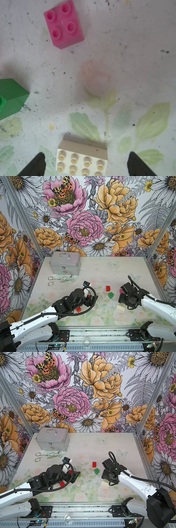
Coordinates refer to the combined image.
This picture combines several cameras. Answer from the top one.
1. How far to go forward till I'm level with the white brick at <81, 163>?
0.026 m.
